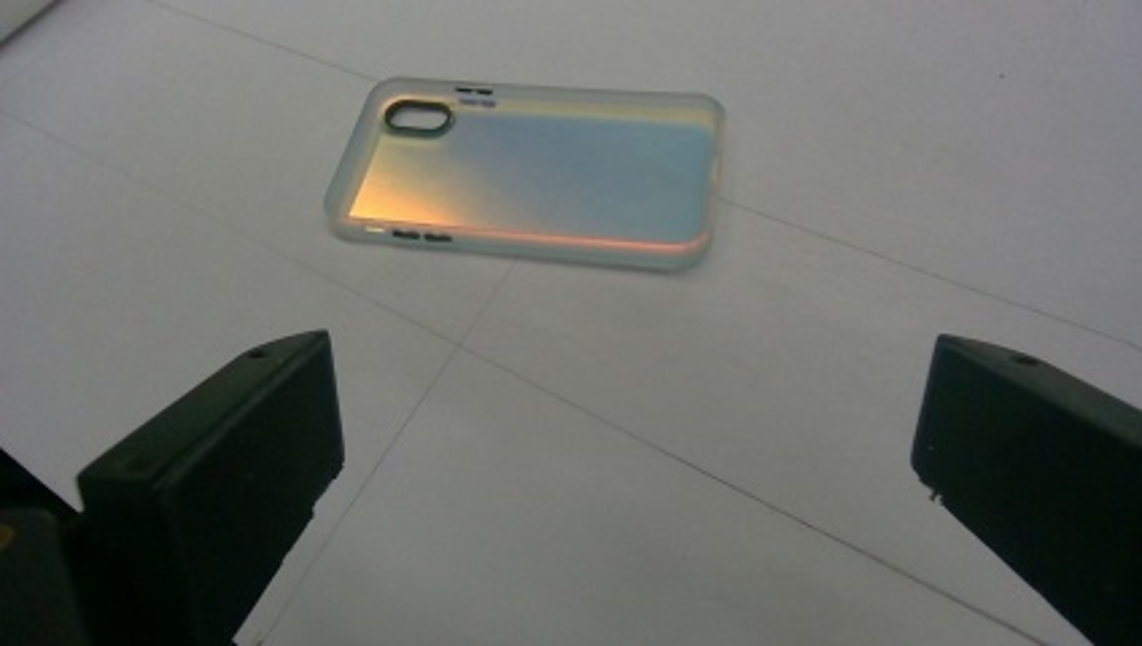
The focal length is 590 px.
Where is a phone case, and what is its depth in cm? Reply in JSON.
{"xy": [556, 173], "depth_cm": 23.0}
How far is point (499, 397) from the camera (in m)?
0.193
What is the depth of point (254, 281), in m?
0.227
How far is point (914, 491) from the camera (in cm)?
16.4
